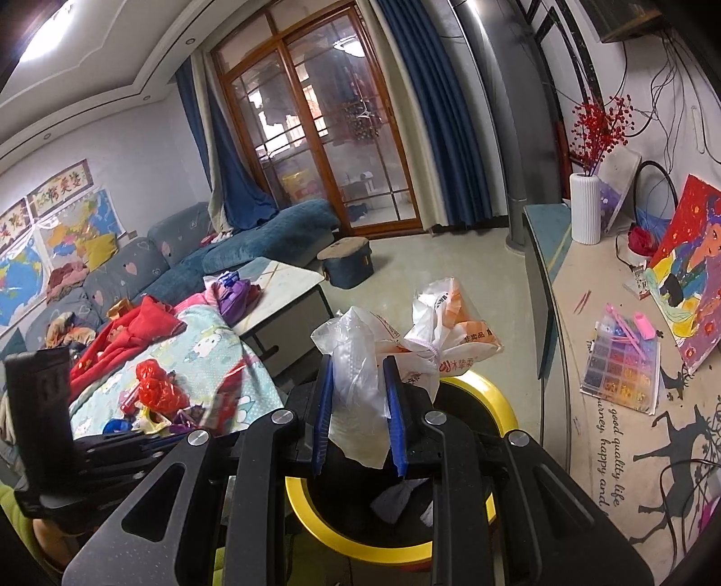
Please report the distance between the lens and the surface at (358, 139). Measure in m. Roughly is fine. Leave out the unit.
Answer:
2.1
Estimate depth: the surface at (258, 217). Measure in m. Roughly is fine. Leave out the unit.
Answer:
2.4
is the surface at (358, 148) nearer to camera compared to the surface at (463, 75)
Answer:
no
From the camera's point of view, is the surface at (372, 180) or the surface at (182, 202) farther away?
Answer:
surface at (182, 202)
What's the distance to the surface at (400, 238) from the camera position in m? Roughly is fine. Leave out the unit.
Answer:
2.2
Between the surface at (463, 75) and the surface at (358, 139), what's the distance in m? Roughly is fine. Leave out the unit.
Answer:
1.1
